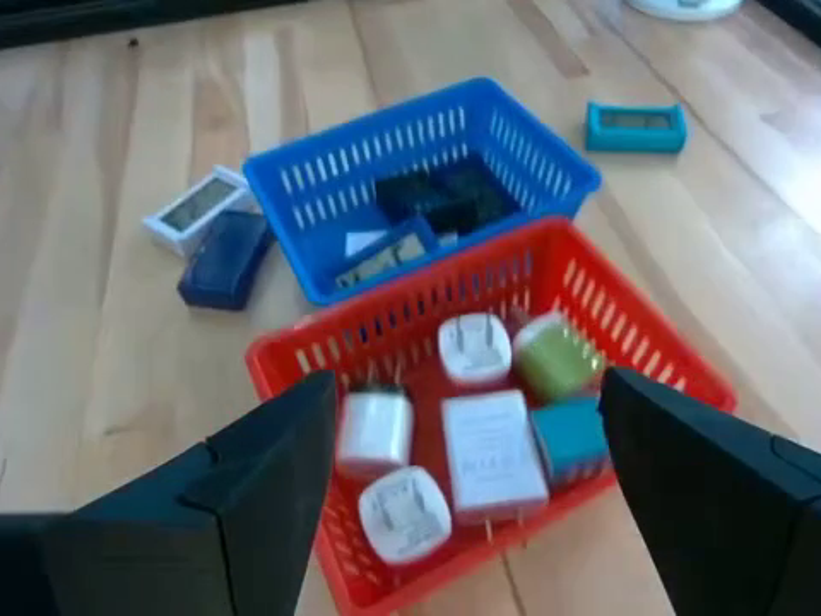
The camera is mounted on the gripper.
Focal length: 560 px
Taking x as the pixel column, increasing rightward, which object would argmin over x return: the white charger at x=474, y=341 or the light blue charger at x=626, y=129?
Answer:
the white charger
To push the red basket at x=539, y=271 out of the shot without it ever being centred, should the camera turn left or right?
Answer:
left
Switching sharp focus from the white charger at x=474, y=341 to the light blue charger at x=626, y=129, should the focus distance move farther or nearer?
Answer:
farther
Does dragging the red basket at x=539, y=271 leftward take it away from the middle of the image?
Answer:
no
